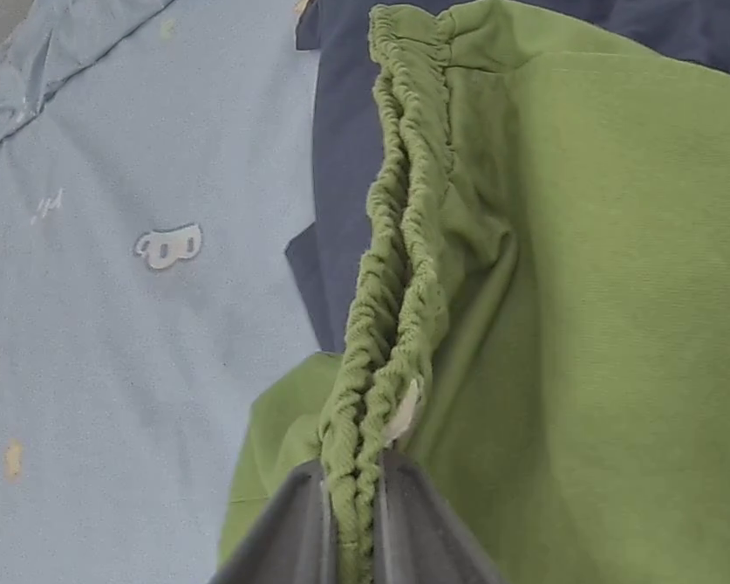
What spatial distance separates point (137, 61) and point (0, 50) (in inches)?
26.24

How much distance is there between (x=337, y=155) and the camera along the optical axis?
224mm

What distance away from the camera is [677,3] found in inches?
6.13

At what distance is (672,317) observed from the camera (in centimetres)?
8.6

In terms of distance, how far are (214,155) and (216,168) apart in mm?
13

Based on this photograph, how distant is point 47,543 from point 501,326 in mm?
332

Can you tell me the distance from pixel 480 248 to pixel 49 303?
0.364 m

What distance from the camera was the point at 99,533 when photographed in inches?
9.22

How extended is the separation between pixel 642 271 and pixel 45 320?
0.401 meters

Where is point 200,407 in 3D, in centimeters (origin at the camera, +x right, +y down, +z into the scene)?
(-8.6, 6.2, 22.8)

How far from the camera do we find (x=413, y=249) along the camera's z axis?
100mm

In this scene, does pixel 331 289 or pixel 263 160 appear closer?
pixel 331 289

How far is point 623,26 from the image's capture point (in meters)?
0.166

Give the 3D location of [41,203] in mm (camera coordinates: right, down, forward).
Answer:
(-340, -84, 400)

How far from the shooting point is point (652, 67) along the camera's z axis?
0.346 ft

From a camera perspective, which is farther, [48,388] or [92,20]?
[92,20]

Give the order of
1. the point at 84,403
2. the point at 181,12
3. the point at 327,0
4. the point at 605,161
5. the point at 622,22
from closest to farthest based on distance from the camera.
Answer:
the point at 605,161 < the point at 622,22 < the point at 327,0 < the point at 84,403 < the point at 181,12

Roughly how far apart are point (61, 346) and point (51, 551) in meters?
0.148

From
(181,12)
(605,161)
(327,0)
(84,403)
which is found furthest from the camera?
(181,12)

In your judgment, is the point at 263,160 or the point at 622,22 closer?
the point at 622,22

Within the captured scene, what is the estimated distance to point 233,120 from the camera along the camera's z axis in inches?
11.25

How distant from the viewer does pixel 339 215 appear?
215mm

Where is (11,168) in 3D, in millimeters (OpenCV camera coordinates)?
(-473, -152, 486)
